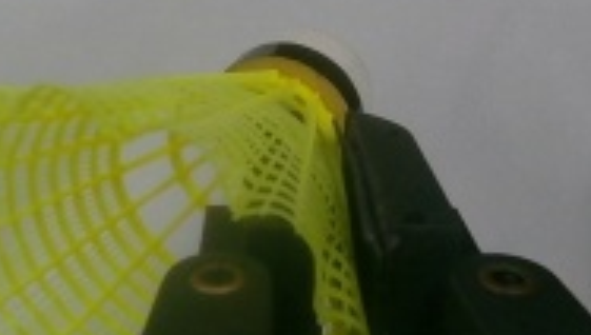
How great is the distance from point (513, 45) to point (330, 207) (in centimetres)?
22.9

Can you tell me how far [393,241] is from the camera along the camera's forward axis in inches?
3.00

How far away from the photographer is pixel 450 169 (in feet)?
0.812

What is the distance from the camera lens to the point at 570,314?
6.7 cm

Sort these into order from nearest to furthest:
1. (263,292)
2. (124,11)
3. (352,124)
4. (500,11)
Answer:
(263,292)
(352,124)
(124,11)
(500,11)

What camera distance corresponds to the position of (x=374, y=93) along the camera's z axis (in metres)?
0.249

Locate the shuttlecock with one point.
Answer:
(109,225)

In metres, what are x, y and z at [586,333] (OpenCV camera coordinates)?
(0.026, 0.015, 0.064)

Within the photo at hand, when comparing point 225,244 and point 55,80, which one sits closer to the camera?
point 225,244

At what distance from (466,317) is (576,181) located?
22.5cm

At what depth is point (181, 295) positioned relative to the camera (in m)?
0.071

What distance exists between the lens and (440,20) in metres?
0.285

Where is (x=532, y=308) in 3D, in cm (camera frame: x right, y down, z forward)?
(2.3, 1.3, 6.8)

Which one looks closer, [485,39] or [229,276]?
[229,276]

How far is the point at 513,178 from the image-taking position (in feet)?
0.849

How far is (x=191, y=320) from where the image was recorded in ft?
0.218

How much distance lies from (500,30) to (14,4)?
0.200 m

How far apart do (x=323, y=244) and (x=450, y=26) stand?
0.710 feet
